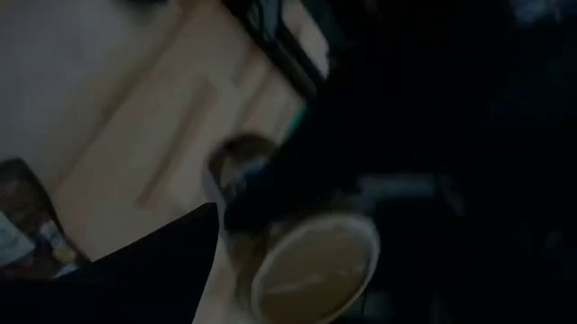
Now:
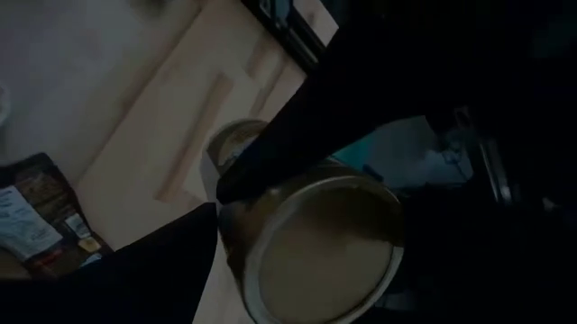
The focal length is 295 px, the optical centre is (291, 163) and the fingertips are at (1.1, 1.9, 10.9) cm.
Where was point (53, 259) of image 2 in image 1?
[24, 270]
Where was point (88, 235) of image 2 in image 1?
[63, 244]
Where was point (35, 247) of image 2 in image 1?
[5, 257]
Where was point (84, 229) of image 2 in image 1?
[58, 238]
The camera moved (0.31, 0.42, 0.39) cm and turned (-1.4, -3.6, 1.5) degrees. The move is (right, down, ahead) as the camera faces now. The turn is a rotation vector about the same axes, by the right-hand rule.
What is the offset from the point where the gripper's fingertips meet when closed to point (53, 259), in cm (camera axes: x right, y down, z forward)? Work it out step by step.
Match in image 1: (24, 270)
Lens distortion: small
Without the rotation = (24, 270) rotated by (1.4, 3.6, -1.5) degrees = (61, 263)
Shift in x = 61 − 53 = 8 px, too small to triangulate
Estimated depth ≈ 24.3 cm
Right of the camera ≈ -19.9 cm
Down from the camera ≈ 8.1 cm
From the fingertips = (right, down, depth) − fingertips = (-19.9, 8.1, 24.3) − (1.1, 1.9, 10.9) = (-21.0, 6.2, 13.4) cm
Between the fingers? no
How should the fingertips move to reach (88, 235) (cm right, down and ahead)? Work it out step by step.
Match in image 1: (63, 244)
Lens distortion: small
Without the rotation = (63, 244) rotated by (1.4, 3.6, -1.5) degrees = (95, 238)
Shift in x = 95 − 88 = 7 px, too small to triangulate
Estimated depth ≈ 27.3 cm
Right of the camera ≈ -19.0 cm
Down from the camera ≈ 6.8 cm
From the fingertips = (right, down, depth) − fingertips = (-19.0, 6.8, 27.3) − (1.1, 1.9, 10.9) = (-20.1, 4.9, 16.4) cm
Between the fingers? no
